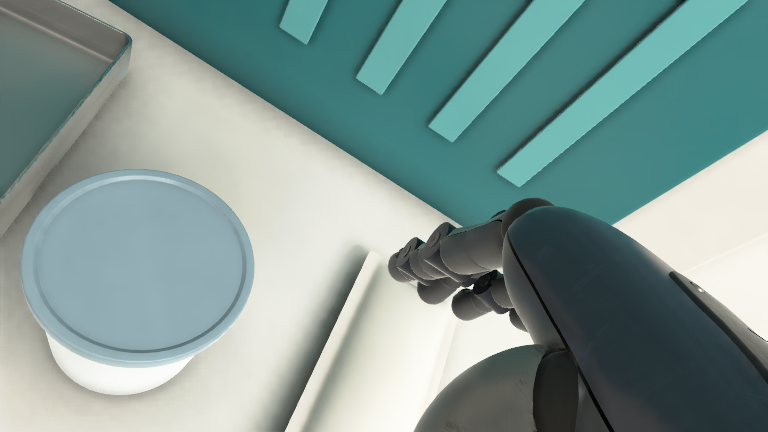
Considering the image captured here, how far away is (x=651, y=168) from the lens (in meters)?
0.445

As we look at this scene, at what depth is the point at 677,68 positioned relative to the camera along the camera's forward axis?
1.246 feet

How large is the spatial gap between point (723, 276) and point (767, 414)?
0.564 meters

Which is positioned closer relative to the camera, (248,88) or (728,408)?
(728,408)

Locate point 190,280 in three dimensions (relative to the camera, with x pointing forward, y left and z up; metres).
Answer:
(0.287, 0.106, -0.035)

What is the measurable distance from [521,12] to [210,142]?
28.2cm

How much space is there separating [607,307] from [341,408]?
30.4cm

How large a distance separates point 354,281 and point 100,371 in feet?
0.735

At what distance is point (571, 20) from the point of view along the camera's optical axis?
1.243 ft

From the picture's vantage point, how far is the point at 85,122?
1.344 ft

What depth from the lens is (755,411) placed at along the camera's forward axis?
2.79 inches

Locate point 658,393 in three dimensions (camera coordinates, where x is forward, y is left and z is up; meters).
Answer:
(0.076, -0.040, -0.026)

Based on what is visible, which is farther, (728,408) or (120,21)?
(120,21)

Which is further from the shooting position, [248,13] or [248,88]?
[248,88]

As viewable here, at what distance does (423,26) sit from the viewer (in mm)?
411

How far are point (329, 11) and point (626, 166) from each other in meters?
0.284

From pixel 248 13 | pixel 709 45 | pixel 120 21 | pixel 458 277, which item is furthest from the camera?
pixel 120 21

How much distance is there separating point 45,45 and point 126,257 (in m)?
0.272

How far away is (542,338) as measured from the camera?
0.340 ft

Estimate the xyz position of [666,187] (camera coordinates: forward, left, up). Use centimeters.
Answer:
(45.4, -24.4, 2.5)

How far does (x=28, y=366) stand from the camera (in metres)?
0.325

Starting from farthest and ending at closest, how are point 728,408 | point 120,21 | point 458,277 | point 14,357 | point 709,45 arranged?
point 120,21
point 709,45
point 14,357
point 458,277
point 728,408

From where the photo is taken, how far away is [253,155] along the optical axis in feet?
1.589
